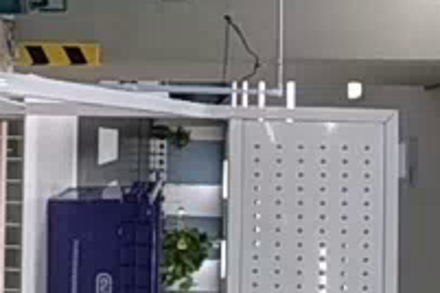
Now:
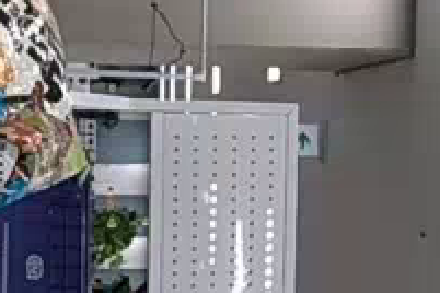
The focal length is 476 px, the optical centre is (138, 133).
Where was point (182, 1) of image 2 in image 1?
[257, 14]
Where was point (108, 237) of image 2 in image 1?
[178, 258]
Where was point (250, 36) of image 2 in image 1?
[330, 49]
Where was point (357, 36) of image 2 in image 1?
out of view
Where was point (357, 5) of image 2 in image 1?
out of view
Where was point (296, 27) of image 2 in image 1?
[381, 38]
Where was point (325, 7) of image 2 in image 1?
[414, 16]
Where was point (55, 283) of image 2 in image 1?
out of view
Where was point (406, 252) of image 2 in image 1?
out of view
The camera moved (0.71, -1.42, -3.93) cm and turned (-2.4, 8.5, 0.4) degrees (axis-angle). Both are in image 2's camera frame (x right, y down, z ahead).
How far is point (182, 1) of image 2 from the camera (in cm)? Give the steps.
In image 1: (257, 14)
Lens distortion: small
With the camera's turn undone = (257, 14) rotated by (2.4, -8.5, -0.4) degrees = (184, -5)
Disparity in y = -5 - 1 = -6 px, too small to triangulate
Depth by eye ≈ 226.2 cm
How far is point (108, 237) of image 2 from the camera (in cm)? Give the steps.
In image 1: (178, 258)
Lens distortion: small
With the camera's turn undone = (178, 258) rotated by (2.4, -8.5, -0.4) degrees = (108, 237)
Disparity in x = 108 - 108 = 0 px, too small to triangulate
Depth by eye ≈ 918.5 cm
